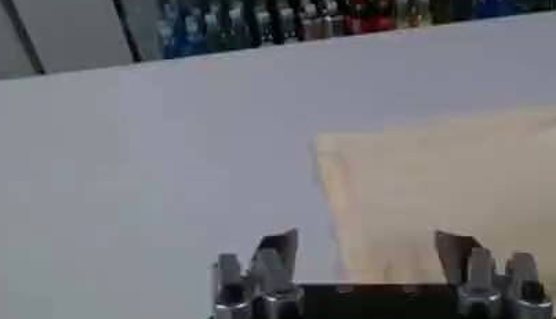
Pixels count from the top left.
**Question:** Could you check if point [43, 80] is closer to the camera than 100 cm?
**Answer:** yes

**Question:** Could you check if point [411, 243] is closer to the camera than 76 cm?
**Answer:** yes

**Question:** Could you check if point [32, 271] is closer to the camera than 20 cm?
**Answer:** no

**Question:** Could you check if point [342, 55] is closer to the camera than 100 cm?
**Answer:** yes

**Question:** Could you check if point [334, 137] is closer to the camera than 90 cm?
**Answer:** yes

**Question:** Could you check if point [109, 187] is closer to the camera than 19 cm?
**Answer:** no

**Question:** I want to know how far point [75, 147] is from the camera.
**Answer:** Around 51.3 cm.

